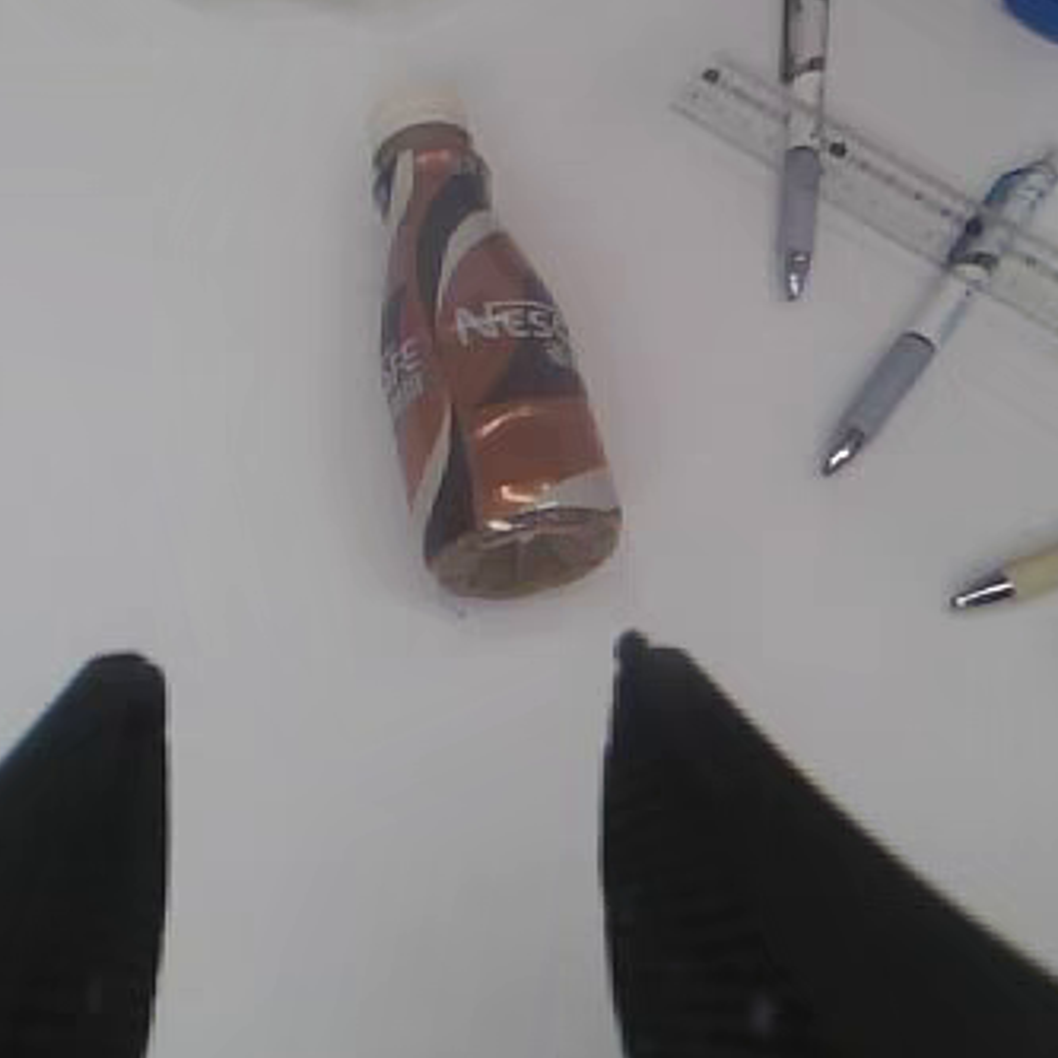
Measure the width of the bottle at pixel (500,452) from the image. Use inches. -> 2.1 inches
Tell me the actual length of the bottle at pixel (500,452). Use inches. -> 6.5 inches
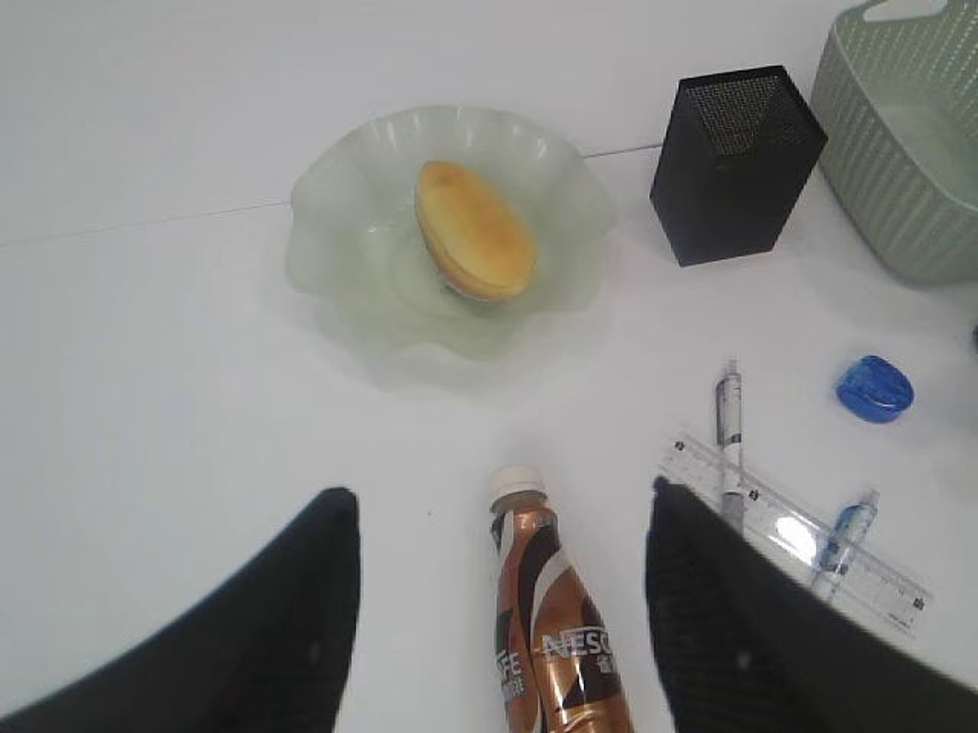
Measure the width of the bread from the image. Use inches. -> 2.4 inches
